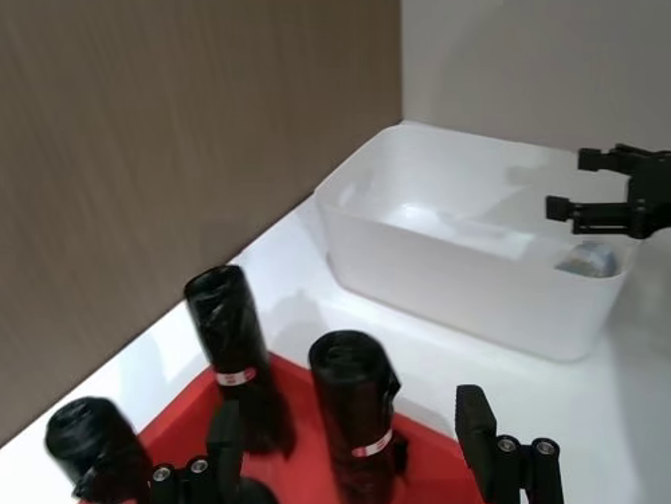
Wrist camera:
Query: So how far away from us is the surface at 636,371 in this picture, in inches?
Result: 18.6 inches
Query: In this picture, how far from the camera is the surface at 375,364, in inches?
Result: 12.0 inches
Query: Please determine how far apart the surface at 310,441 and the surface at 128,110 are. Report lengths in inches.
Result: 13.1 inches
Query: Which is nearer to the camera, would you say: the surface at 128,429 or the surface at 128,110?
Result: The surface at 128,429
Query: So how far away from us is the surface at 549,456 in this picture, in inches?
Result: 6.3 inches
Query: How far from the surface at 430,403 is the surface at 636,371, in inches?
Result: 7.3 inches
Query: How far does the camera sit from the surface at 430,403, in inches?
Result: 18.4 inches
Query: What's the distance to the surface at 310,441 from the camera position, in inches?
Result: 17.6 inches
